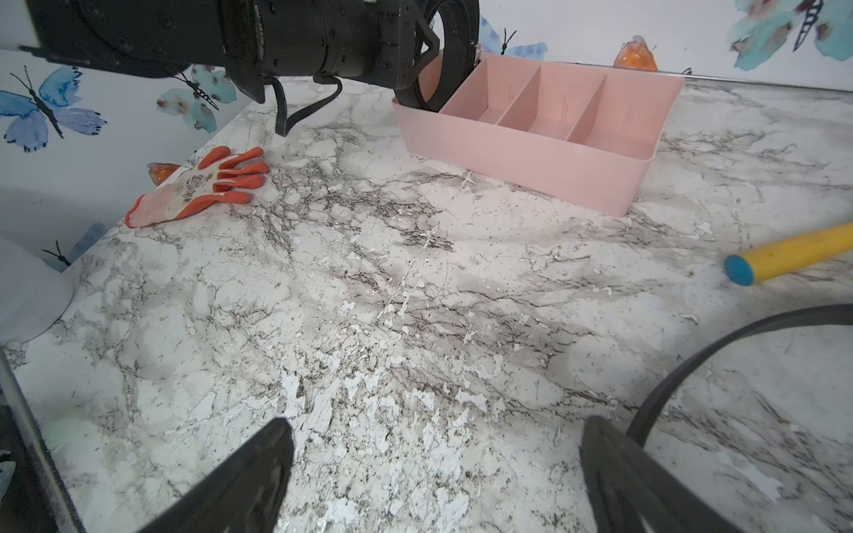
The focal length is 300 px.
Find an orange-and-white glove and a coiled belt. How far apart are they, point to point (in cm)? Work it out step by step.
Orange-and-white glove: at (204, 190), depth ~ 45.1 cm
Coiled belt: at (455, 56), depth ~ 34.5 cm
Difference in the image plane ~ 38.9 cm
Depth difference = 45.1 - 34.5 = 10.6 cm
Straight-line distance = sqrt(difference in the image plane**2 + depth difference**2) = sqrt(38.9**2 + 10.6**2) = 40.3 cm
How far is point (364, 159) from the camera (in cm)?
43.8
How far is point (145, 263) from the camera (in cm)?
42.8
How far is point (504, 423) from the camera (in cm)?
23.7
